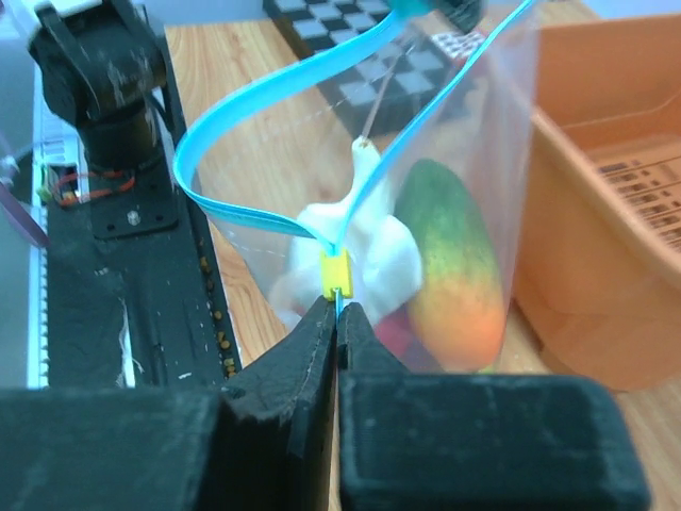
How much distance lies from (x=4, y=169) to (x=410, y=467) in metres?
0.525

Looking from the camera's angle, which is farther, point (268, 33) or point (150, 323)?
point (268, 33)

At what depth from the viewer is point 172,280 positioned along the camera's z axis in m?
0.381

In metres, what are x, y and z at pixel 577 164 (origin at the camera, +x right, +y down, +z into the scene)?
(0.136, -0.052, 0.256)

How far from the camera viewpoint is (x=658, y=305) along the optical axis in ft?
0.792

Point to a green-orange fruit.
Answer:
[453,266]

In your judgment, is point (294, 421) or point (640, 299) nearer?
point (294, 421)

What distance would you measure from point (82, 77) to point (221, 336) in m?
0.213

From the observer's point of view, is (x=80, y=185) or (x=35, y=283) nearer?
(x=35, y=283)

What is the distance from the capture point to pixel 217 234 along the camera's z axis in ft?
1.361

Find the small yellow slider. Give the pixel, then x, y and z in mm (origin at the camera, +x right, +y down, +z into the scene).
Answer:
(337, 275), at (-1, 6, 131)

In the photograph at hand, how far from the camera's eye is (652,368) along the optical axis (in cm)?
29.2

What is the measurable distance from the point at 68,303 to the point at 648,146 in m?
0.613

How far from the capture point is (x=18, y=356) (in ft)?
1.090

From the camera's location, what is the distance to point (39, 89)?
50.7 centimetres

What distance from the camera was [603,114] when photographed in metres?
0.463

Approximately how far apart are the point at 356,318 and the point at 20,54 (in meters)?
0.623

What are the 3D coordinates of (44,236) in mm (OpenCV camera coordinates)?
(-246, -16, 385)

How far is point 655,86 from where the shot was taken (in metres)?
0.460
